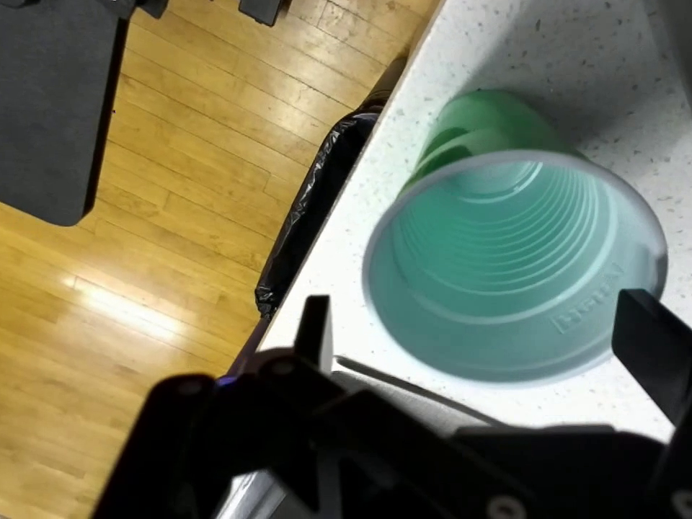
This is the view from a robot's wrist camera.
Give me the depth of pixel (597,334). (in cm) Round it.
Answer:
It's about 18 cm away.
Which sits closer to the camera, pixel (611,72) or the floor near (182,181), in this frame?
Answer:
That's pixel (611,72).
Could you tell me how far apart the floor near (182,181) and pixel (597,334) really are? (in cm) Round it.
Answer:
Around 119 cm.
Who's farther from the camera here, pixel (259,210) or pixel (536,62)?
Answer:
That's pixel (259,210).
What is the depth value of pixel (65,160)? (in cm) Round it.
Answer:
Somewhere near 36 cm.
